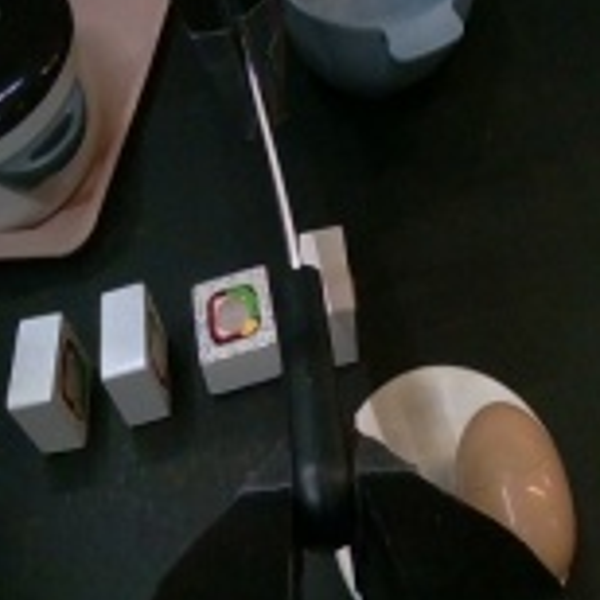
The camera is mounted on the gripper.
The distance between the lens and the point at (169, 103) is 403 mm.
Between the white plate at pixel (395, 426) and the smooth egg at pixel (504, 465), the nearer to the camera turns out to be the smooth egg.
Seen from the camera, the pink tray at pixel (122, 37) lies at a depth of 435 mm.
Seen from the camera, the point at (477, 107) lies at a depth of 362 mm.
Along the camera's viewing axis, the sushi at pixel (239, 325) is 286 mm out.
